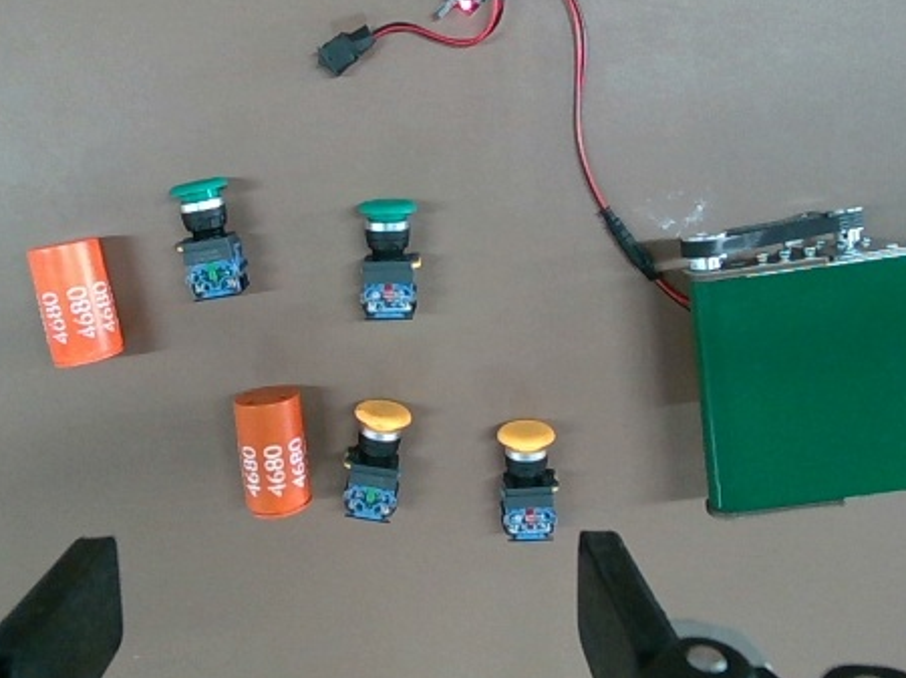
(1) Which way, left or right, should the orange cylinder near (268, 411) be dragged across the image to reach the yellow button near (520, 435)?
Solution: Right.
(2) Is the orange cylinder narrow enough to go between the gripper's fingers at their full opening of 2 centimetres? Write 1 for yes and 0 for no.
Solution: 0
